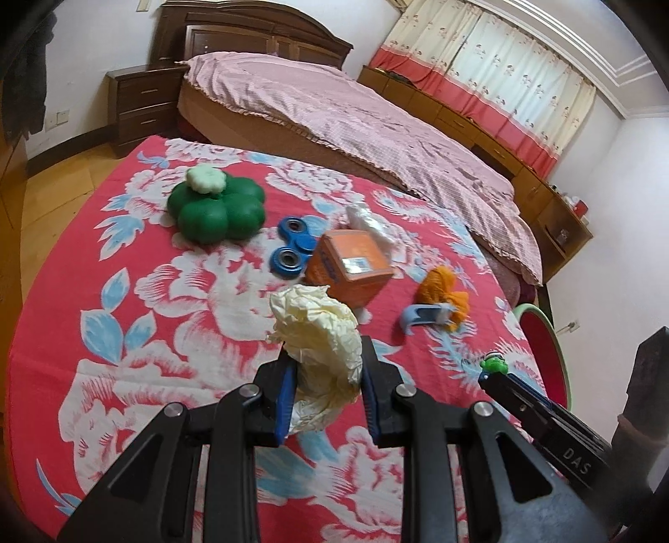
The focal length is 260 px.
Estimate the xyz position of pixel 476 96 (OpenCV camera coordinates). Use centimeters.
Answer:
(173.7, -216.5, 214.8)

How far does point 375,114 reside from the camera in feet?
4.014

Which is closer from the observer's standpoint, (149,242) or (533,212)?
(149,242)

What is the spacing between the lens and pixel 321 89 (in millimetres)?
1244

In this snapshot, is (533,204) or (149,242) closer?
(149,242)

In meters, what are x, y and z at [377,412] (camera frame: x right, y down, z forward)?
(0.014, 0.042, 0.070)

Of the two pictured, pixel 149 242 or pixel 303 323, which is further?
pixel 149 242

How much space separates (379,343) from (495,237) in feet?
2.179

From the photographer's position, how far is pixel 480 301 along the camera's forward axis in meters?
0.296

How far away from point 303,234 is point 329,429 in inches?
6.49

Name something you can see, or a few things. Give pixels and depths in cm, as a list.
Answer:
- green clover-shaped toy (215, 209): 18.8 cm
- red floral tablecloth (126, 293): 14.1 cm
- crumpled cream paper ball (314, 326): 8.9 cm
- orange box (351, 267): 16.6 cm
- blue fidget spinner (293, 247): 22.3 cm

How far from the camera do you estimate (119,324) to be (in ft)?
0.415

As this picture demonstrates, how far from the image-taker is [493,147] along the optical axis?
7.131ft

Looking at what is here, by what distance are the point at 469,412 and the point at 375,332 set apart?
0.140 m

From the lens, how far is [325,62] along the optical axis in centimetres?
188.1

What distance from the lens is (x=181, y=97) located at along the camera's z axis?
98.1 cm

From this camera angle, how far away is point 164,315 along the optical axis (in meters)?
0.146

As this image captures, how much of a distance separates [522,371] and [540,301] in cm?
218.8
